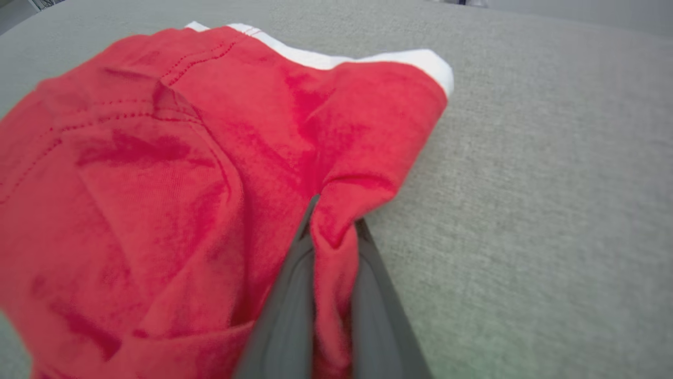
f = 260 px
Looking through the camera, the surface at (383, 136) is about 9 centimetres away.
The surface at (261, 79) appears at a camera distance of 14 centimetres.
Of the surface at (369, 142) and the surface at (267, 28), the one with the larger depth is the surface at (267, 28).
From where the picture was taken, the surface at (267, 232) is about 10 centimetres away.
The depth of the surface at (542, 64) is 16 centimetres.
The camera is separated from the surface at (471, 141) by 12 centimetres.
